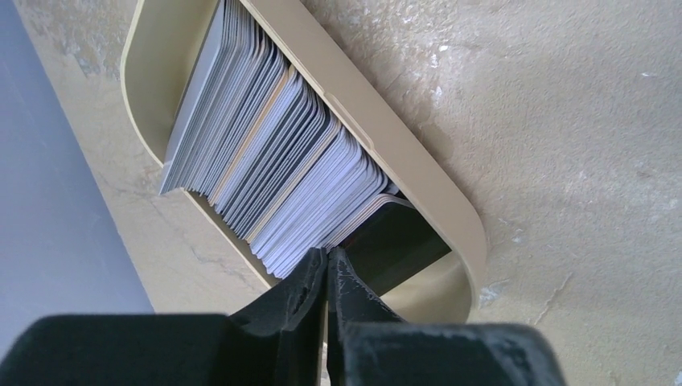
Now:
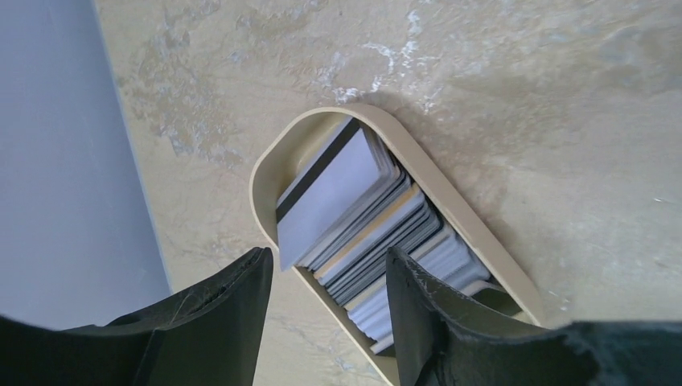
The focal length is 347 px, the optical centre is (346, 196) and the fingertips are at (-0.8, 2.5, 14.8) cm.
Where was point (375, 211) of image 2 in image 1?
[251, 109]
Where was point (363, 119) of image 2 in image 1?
out of view
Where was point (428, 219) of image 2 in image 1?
[311, 115]
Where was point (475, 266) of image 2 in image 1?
[378, 177]
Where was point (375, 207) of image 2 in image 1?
[250, 102]
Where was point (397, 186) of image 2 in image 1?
[268, 70]
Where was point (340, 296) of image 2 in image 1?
[238, 226]
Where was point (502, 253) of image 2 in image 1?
[425, 164]
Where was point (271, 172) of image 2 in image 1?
[162, 79]
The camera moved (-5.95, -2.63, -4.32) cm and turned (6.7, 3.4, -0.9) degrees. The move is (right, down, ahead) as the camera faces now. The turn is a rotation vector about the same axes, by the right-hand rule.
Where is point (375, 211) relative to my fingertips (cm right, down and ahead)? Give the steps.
Same point in image 1: (251, 109)
Lens distortion: small
With the camera's turn undone = (251, 109) rotated by (-6.7, -3.4, 0.9) degrees = (232, 148)
Disparity in x = 232 - 375 = -143 px
Pixels from centre = 232 - 346 = -114 px
Depth = (focal length * move right - pixels from centre * move ahead) / disparity = (347 * (-5.95) - (-114) * (-4.32)) / (-143) = (-2064.65 - 492.48) / (-143) = -2557.13 / (-143) = 17.9 cm
Right of the camera = (x - centre x) * depth / focal length = (375 - 346) * 17.9 / 347 = 1.5 cm
Down from the camera = (y - centre y) * depth / focal length = (211 - 196) * 17.9 / 347 = 0.8 cm
From the fingertips = (right, down, depth) - fingertips = (1.5, 0.8, 17.9) - (-0.8, 2.5, 14.8) = (2.3, -1.7, 3.1) cm
Would the fingertips close on that exact spot? no
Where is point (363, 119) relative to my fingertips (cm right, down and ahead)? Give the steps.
Same point in image 1: out of view, so can't triangulate
Depth: about 16.6 cm
Right of the camera = (x - centre x) * depth / focal length = (363 - 346) * 16.6 / 347 = 0.8 cm
Down from the camera = (y - centre y) * depth / focal length = (119 - 196) * 16.6 / 347 = -3.7 cm
From the fingertips = (right, down, depth) - fingertips = (0.8, -3.7, 16.6) - (-0.8, 2.5, 14.8) = (1.6, -6.2, 1.8) cm
Would the fingertips close on that exact spot? no
